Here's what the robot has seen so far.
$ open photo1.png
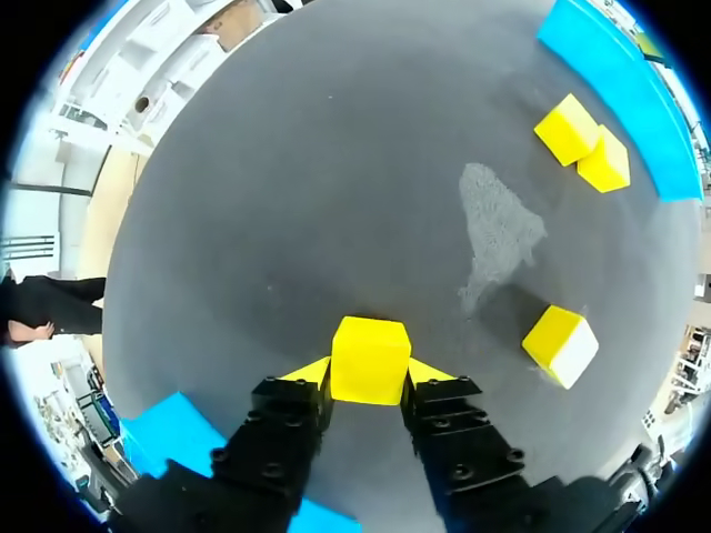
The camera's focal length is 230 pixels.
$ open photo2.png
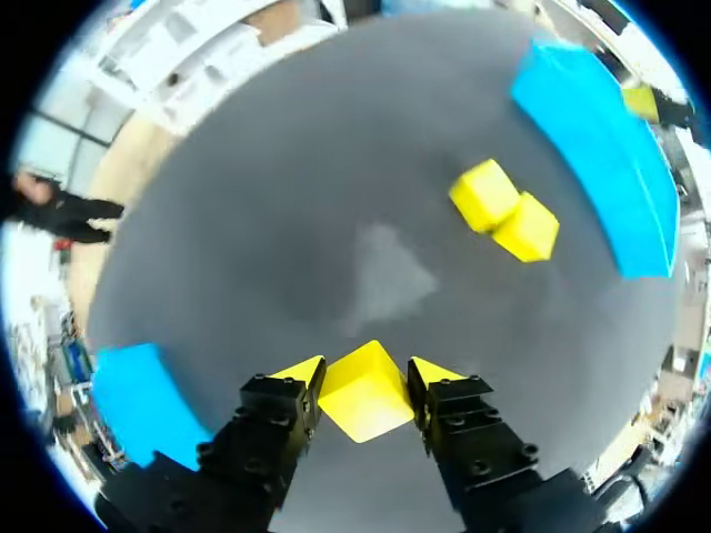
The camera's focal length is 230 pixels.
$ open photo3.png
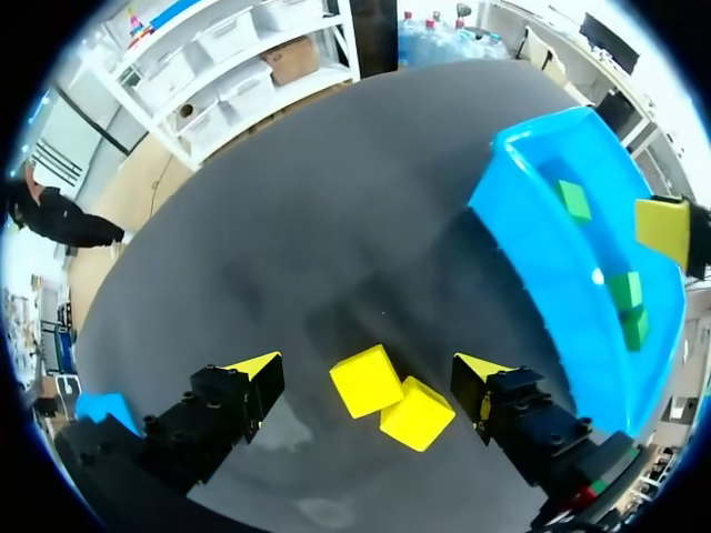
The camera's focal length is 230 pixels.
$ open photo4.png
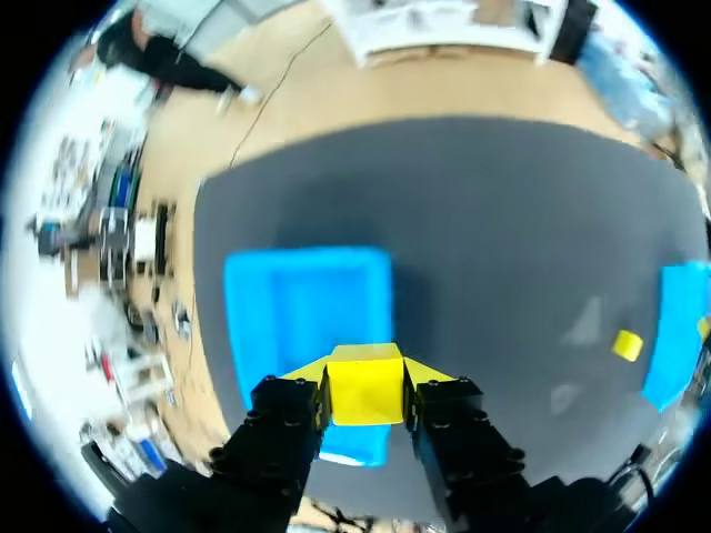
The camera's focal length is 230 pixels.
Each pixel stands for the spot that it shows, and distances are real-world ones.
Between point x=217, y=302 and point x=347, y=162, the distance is eleven inches.
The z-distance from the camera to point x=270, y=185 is eleven inches.
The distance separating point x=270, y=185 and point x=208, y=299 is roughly nine inches.
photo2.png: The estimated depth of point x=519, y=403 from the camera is six inches.
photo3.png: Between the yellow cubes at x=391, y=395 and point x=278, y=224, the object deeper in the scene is point x=278, y=224.
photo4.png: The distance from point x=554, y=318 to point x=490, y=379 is four inches.
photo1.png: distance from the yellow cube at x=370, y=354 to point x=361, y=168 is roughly three inches
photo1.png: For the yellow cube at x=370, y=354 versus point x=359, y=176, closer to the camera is the yellow cube at x=370, y=354.
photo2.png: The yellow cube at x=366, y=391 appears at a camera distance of four inches.
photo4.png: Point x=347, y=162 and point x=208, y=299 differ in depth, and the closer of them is point x=347, y=162.
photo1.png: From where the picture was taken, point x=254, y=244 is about five inches away.
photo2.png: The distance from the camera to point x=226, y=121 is six inches.
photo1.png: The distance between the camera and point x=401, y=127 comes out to four inches.
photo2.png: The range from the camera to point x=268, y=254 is six inches.
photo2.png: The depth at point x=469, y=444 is two inches.
